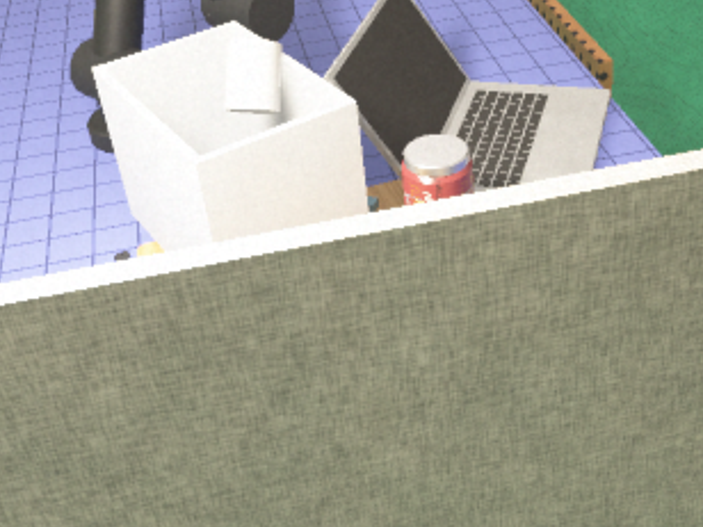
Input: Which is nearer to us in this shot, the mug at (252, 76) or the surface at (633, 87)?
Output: The mug at (252, 76).
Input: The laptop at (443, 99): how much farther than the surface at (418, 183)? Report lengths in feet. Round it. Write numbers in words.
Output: One foot.
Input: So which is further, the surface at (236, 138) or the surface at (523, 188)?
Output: The surface at (236, 138).
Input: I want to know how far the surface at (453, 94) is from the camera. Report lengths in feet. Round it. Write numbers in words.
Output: Five feet.
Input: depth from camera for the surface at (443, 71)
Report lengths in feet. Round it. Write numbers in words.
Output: Five feet.
